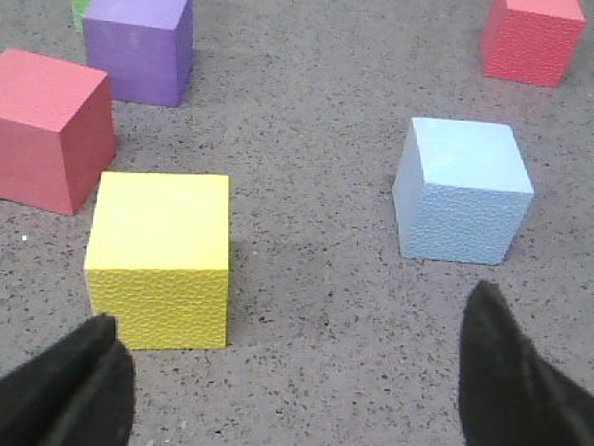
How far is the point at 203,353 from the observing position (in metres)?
0.314

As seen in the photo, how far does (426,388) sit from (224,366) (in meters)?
0.098

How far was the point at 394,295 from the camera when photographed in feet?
1.156

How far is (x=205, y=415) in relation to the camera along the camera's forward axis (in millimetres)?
292

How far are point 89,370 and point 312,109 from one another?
0.390 m

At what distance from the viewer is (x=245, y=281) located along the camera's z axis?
0.348 meters

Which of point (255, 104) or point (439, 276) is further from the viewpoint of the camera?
point (255, 104)

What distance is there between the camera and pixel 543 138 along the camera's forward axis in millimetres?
472

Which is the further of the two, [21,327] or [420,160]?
[420,160]

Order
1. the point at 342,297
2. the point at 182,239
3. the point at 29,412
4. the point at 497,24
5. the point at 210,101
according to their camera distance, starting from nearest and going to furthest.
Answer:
the point at 29,412, the point at 182,239, the point at 342,297, the point at 210,101, the point at 497,24

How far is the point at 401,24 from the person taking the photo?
0.577 meters

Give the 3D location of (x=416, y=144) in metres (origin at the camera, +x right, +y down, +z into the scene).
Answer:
(0.067, -0.044, 0.358)

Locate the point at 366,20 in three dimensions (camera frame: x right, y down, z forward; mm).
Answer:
(62, -181, 574)

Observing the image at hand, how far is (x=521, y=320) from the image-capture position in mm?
348

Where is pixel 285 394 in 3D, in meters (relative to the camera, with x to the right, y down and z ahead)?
(-0.005, 0.080, 0.303)

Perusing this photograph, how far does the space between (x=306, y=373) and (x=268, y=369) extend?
0.019 metres

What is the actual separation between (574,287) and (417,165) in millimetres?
118

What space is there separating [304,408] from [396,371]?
2.01 inches

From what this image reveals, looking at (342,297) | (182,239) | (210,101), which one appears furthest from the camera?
(210,101)

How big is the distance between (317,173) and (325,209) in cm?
3.3

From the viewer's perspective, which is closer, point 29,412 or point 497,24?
point 29,412

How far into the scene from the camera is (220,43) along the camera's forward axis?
520 mm

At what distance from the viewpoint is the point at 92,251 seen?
0.275 metres
